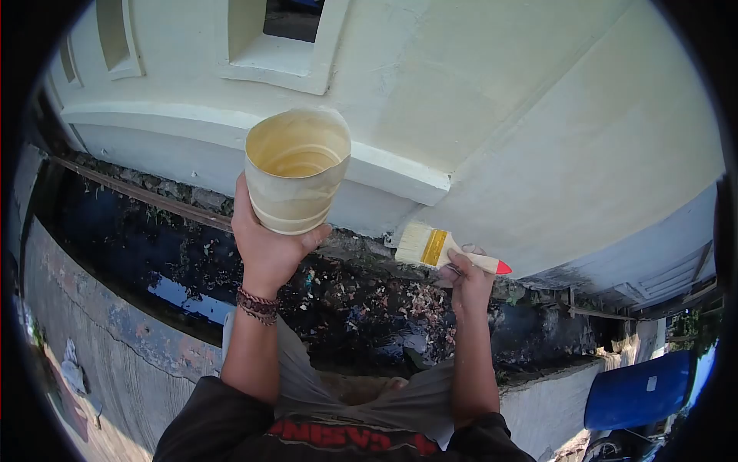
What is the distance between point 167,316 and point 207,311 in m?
0.253

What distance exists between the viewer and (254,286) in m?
0.222

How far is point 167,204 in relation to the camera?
0.521 metres

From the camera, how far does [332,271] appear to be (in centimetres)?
100.5

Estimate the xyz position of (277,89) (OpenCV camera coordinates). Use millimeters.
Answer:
(-157, -242, 322)

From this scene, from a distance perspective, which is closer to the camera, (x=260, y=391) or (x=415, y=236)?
(x=260, y=391)

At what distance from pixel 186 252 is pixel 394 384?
981 millimetres

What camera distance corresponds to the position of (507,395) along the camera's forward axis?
721mm

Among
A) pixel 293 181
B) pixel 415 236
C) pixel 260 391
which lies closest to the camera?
pixel 293 181

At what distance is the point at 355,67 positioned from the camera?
0.279 m

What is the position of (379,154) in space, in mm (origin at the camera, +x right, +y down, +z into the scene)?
(16, -150, 428)

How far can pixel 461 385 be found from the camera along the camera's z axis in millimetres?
307

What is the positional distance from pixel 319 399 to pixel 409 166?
1.559 feet

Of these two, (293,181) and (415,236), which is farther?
(415,236)

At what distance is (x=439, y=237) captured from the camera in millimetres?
384

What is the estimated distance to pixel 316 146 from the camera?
0.226m

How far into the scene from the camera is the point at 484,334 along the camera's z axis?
0.313 meters

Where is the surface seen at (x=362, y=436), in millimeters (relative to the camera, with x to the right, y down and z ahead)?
(-10, 240, 204)

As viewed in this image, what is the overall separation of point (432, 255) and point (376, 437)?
11.42 inches

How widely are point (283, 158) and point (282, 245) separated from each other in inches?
3.65

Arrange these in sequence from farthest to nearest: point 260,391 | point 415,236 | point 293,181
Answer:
point 415,236, point 260,391, point 293,181

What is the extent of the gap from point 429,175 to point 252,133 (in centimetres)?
36.9
